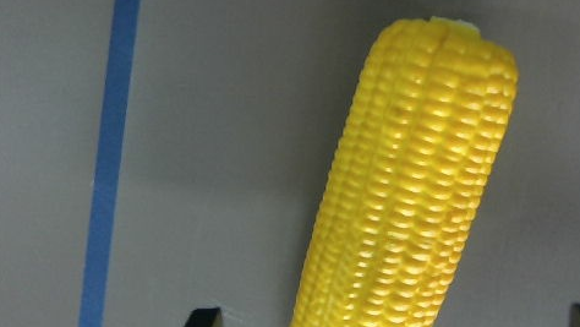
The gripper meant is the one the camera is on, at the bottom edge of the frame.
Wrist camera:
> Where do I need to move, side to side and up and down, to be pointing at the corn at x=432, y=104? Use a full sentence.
The sideways and vertical offset from the gripper's axis to the corn is 12 millimetres to the right and 60 millimetres up.
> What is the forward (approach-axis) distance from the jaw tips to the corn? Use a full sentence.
The remaining forward travel before the fingers are even with the corn is 9 millimetres.
